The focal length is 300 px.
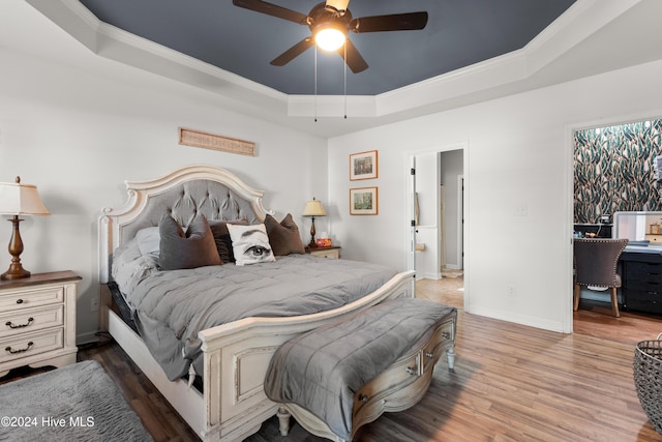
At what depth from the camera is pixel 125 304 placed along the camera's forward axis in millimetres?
2311

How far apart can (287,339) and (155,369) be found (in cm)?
89

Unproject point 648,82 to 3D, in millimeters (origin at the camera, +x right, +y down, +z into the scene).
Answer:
(2718, -1188, 2596)

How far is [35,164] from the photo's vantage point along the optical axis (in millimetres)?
2480

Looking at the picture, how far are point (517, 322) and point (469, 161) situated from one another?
73.0 inches

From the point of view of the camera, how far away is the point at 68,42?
2271mm

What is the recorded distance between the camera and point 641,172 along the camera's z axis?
400 cm

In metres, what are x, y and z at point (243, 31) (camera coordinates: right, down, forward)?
(-0.73, -1.57, 2.52)

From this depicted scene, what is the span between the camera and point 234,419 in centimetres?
142

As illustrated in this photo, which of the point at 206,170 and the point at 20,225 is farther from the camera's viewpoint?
the point at 206,170

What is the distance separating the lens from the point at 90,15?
2.29 m

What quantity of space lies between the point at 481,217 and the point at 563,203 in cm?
78

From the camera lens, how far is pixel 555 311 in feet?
9.91

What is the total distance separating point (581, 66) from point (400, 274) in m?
2.41

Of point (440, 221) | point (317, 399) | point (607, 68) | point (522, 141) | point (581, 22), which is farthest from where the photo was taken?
point (440, 221)

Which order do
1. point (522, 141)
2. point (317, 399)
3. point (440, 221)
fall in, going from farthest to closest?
point (440, 221), point (522, 141), point (317, 399)

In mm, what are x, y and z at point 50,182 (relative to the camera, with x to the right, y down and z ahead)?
(-2360, -322, 2545)

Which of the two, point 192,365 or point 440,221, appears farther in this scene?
point 440,221

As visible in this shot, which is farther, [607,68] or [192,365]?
[607,68]

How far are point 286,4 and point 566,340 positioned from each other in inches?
146

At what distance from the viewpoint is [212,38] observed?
8.61 ft

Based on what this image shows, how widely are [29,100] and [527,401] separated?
13.9 feet

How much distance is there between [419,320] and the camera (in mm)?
1844
